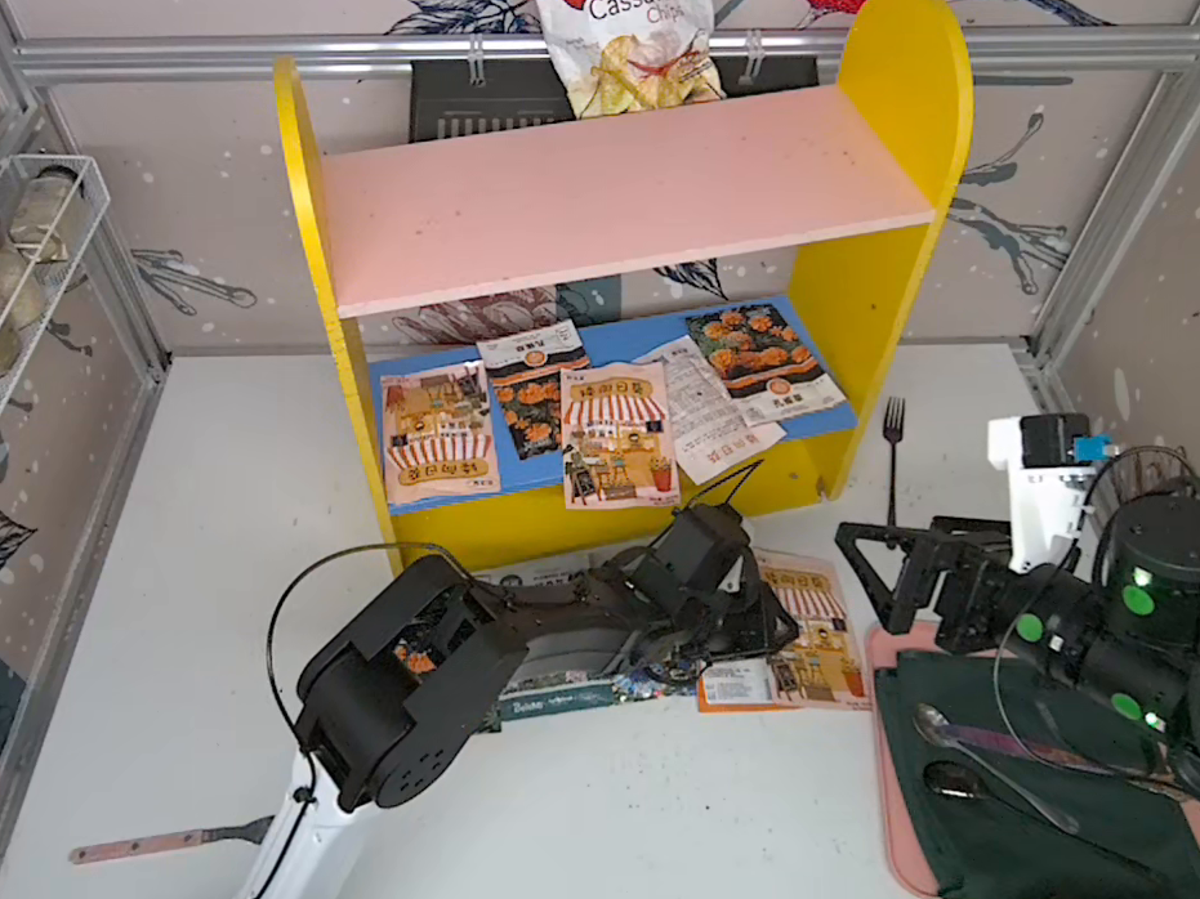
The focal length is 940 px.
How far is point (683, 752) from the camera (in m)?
0.90
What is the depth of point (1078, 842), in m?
0.83
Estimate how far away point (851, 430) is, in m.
0.99
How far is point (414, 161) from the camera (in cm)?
81.7
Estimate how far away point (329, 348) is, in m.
0.73
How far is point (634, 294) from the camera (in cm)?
124.1
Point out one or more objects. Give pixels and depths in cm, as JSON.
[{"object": "pink shop seed bag", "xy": [619, 452], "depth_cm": 94.1}, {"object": "white text seed bag", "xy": [712, 438], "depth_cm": 94.7}, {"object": "black fork", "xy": [895, 410], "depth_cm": 115.7}, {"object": "large shop seed bag", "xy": [441, 421], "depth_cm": 96.3}, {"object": "small metal spoon", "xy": [945, 738], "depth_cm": 88.3}]
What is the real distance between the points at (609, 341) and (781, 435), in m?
0.22
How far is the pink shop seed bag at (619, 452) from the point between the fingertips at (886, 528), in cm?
34.6
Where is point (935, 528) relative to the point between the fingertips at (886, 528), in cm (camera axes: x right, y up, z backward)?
4.2, -0.2, -2.1
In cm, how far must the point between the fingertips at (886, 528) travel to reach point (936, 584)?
9.1
